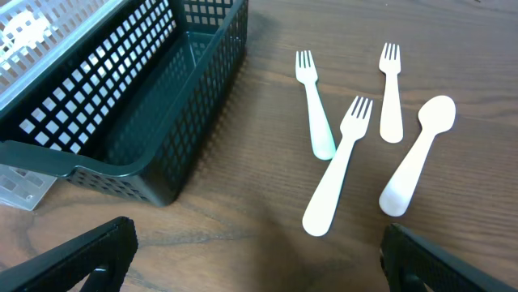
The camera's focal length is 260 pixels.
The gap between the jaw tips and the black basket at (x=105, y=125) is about 252 mm.
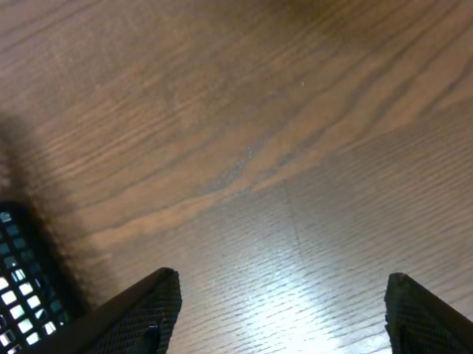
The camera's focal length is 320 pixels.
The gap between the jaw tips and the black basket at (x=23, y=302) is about 256 mm.
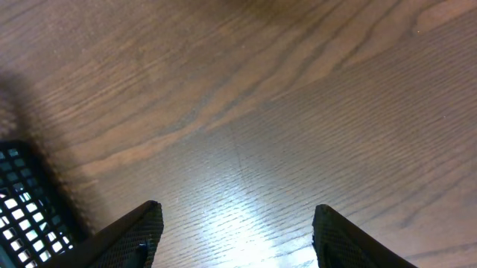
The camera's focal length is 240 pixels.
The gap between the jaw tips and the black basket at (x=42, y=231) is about 256 mm.
